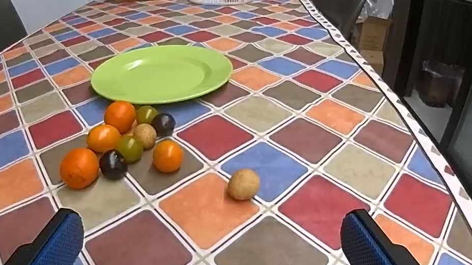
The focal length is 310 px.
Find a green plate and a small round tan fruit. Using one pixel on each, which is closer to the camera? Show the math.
Green plate: pixel (169, 72), depth ≈ 50.0 cm
Small round tan fruit: pixel (243, 185), depth ≈ 26.5 cm
Depths: 26.5 < 50.0
Answer: small round tan fruit
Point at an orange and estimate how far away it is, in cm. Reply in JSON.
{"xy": [79, 165], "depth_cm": 26.9}
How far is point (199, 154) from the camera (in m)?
0.33
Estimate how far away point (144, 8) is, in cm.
97.0
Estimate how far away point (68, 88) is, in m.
0.48
